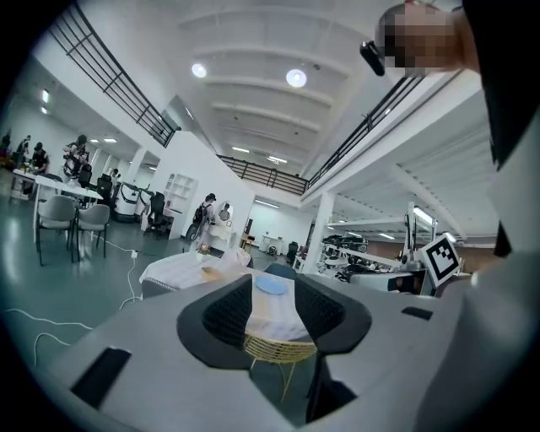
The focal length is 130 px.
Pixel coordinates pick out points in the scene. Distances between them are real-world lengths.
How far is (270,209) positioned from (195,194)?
3405mm

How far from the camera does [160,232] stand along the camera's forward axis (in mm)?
3097

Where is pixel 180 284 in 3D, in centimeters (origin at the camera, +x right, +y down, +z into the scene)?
(-46.8, 35.9, 51.9)

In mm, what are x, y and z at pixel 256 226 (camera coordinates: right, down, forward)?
(-747, 564, 5937)

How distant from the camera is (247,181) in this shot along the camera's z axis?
537.1 centimetres

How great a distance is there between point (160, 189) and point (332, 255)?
5.344 m

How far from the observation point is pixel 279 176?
553.5cm

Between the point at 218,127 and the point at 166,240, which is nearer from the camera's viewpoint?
the point at 166,240

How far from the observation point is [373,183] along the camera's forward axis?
229.4 cm

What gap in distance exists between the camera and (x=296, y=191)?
548.4 centimetres

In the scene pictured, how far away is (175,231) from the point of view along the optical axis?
3158 millimetres

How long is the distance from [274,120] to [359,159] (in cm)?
546.8

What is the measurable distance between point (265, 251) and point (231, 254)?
4692mm

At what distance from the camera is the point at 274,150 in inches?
306.84

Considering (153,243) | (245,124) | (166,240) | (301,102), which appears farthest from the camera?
(245,124)

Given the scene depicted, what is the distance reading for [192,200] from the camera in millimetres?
3557

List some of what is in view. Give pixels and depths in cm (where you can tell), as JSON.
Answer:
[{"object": "distant blue plate", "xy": [272, 285], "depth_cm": 88.7}, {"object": "wicker chair", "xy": [278, 346]}]

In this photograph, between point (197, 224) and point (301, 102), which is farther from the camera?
point (301, 102)
